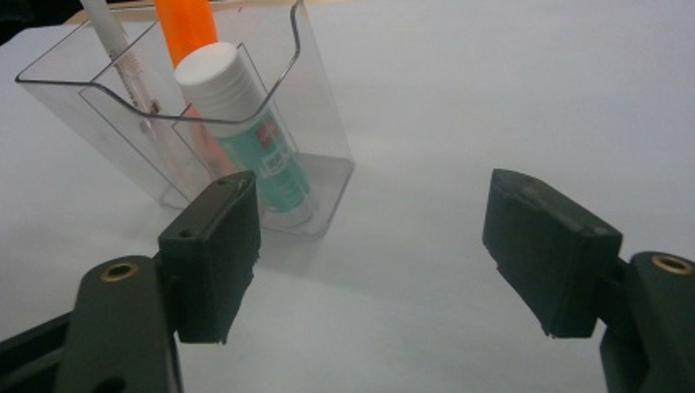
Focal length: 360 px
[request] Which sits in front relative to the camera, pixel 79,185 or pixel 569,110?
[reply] Pixel 569,110 sits closer.
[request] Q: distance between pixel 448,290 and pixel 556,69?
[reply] They're about 6.7 inches apart.
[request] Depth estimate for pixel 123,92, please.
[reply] The depth is 6.7 inches.
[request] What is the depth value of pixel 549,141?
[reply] Its depth is about 7.8 inches.
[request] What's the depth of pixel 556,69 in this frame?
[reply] It's about 9.0 inches away.
